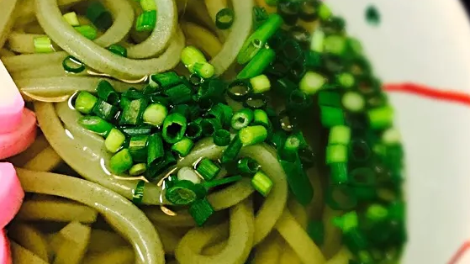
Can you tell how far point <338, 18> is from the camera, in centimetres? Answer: 26.2cm.
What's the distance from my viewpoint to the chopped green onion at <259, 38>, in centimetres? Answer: 26.0cm.
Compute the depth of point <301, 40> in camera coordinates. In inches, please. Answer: 10.4in.
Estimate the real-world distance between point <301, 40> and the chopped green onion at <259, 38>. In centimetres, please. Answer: 1.2cm.
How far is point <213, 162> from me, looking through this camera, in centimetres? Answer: 24.6cm.
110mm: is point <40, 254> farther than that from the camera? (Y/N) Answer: Y.
